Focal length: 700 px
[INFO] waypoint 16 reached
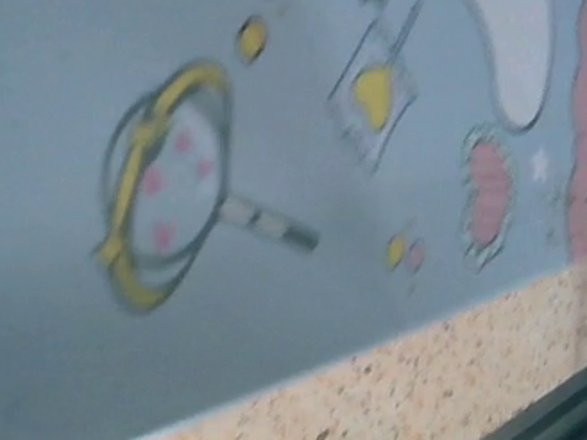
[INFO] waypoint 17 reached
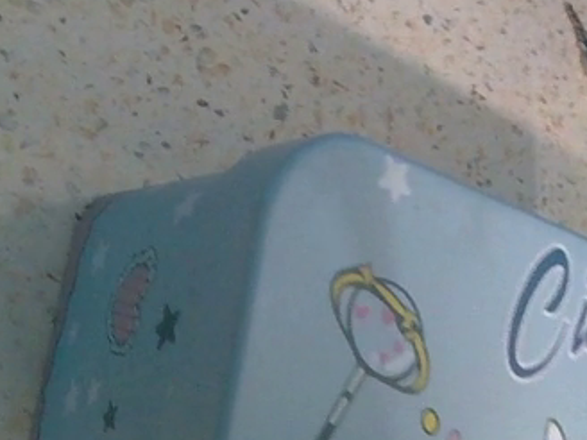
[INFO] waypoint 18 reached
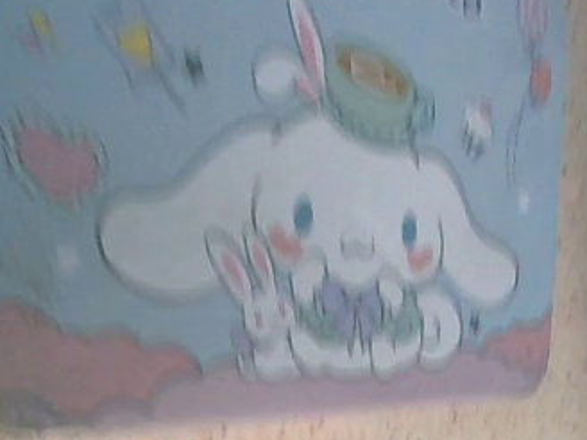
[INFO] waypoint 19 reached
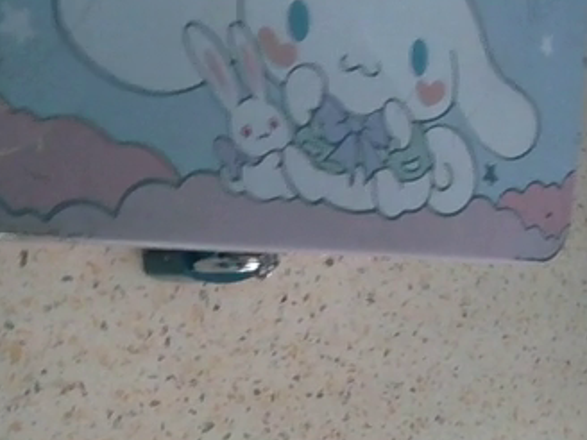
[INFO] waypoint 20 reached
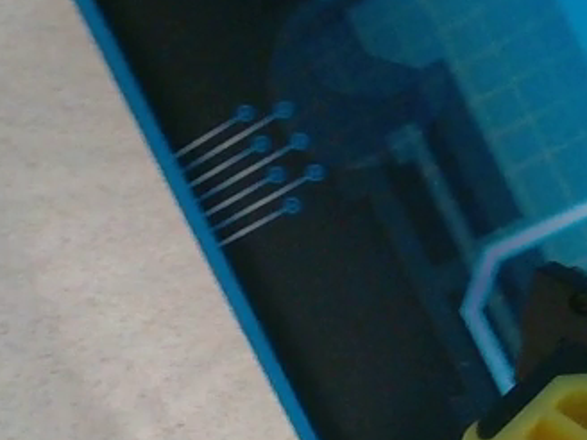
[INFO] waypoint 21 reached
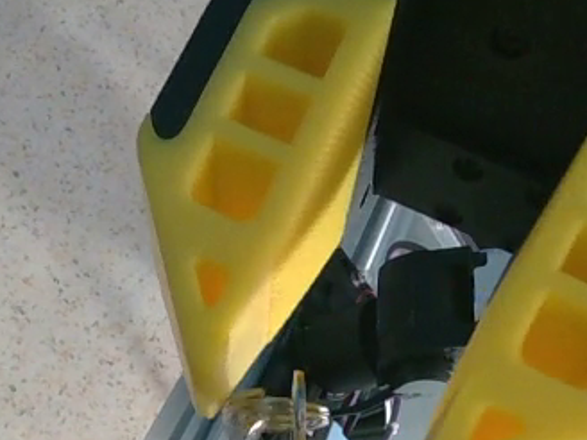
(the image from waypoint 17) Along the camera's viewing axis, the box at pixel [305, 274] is 86 mm out.
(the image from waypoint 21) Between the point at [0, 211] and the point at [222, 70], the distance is 305 mm.
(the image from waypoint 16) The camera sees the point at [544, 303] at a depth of 279 mm.
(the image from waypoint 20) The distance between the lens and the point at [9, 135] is 534 mm.
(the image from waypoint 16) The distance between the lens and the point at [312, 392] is 182 mm.
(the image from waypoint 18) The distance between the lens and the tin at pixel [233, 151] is 147 mm.
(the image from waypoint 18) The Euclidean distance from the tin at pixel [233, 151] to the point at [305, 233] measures 25 mm.
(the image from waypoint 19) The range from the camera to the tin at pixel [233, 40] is 132 mm.
